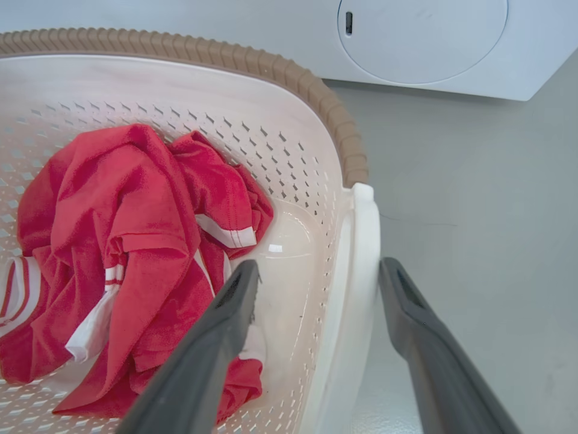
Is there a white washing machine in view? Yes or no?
yes
